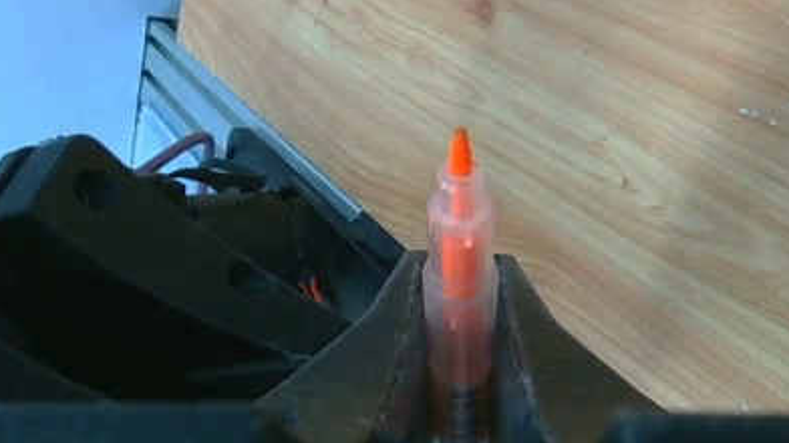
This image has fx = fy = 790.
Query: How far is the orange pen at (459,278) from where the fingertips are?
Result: approximately 4.9 cm
